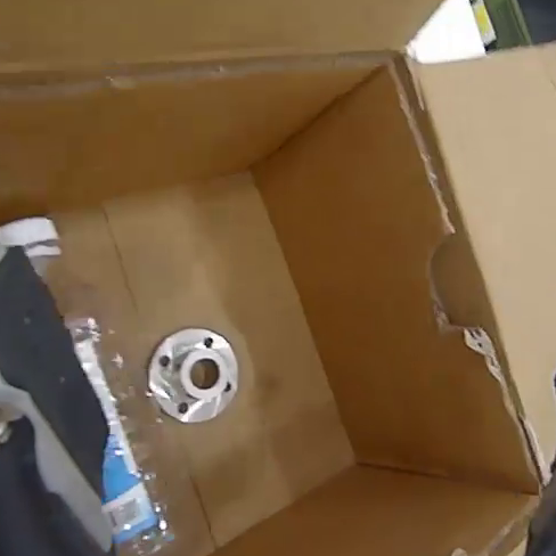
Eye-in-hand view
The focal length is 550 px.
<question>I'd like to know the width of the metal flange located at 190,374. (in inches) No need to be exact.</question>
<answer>It's about 2 inches across.</answer>
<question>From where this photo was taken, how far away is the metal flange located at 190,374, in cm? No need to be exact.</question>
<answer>Estimated at 33 centimeters.</answer>
